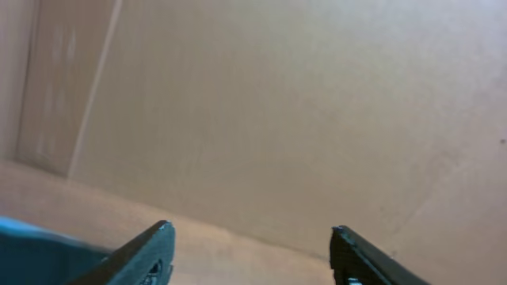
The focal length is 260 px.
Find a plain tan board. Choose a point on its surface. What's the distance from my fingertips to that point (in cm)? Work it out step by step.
Where the fingertips would meet: at (251, 234), depth ≈ 9.5 cm
Plain tan board: at (73, 23), depth ≈ 40.5 cm
Ahead = object depth - fingertip depth = 40.5 - 9.5 = 31.0 cm
Right of the fingertips ≈ -28.7 cm
Down from the fingertips ≈ -22.4 cm
Total distance = sqrt(ahead^2 + right^2 + down^2) = sqrt(31.0^2 + (-28.7)^2 + (-22.4)^2) = 47.8 cm
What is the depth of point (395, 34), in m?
0.451
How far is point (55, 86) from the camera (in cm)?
45.9
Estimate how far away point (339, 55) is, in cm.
46.0
